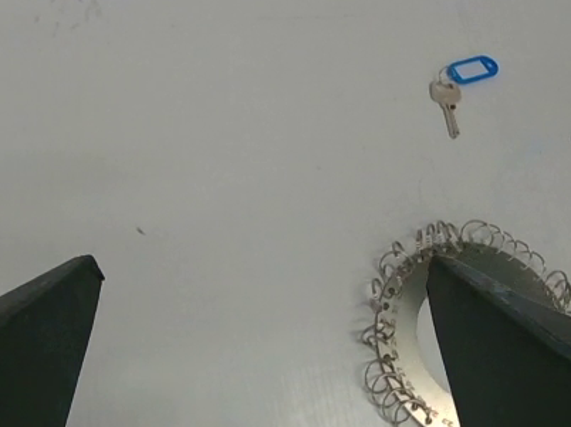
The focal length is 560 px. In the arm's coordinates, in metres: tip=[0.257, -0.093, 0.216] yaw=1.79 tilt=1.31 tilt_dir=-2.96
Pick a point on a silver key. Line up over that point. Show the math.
Silver key: pixel (445, 94)
Spot straight below the gripper: (218, 372)
Error right in the picture ≈ 0.175 m
Error up in the picture ≈ 0.220 m
Picture right, in the arm's axes = (cos(yaw), sin(yaw)) = (cos(1.79), sin(1.79)) = (-0.217, 0.976)
Picture up, in the arm's axes = (-sin(yaw), cos(yaw)) = (-0.976, -0.217)
Move = error right · picture right + error up · picture up = 0.175 · (-0.217, 0.976) + 0.220 · (-0.976, -0.217) = (-0.253, 0.123) m
Goal = tip + move = (0.257, -0.093) + (-0.253, 0.123) = (0.004, 0.030) m
Distance to move = √((-0.253)² + 0.123²) = 0.281 m
Lined up already (within 0.02 m)? 0.281 ≥ 0.02, so no
